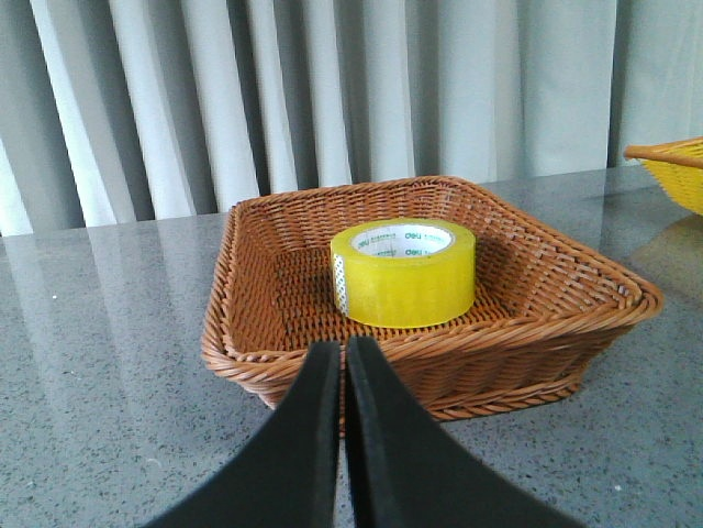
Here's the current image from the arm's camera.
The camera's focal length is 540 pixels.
For the tape seen at column 401, row 270, the width is 103 mm.
The actual distance between the yellow basket seen at column 674, row 164 and the brown wicker basket seen at column 555, row 301 is close to 322 mm.
Out of the tape seen at column 401, row 270 and the yellow basket seen at column 674, row 164, the one further from the camera is the yellow basket.
Measured from the camera, the brown wicker basket seen at column 555, row 301 is 354 mm away.
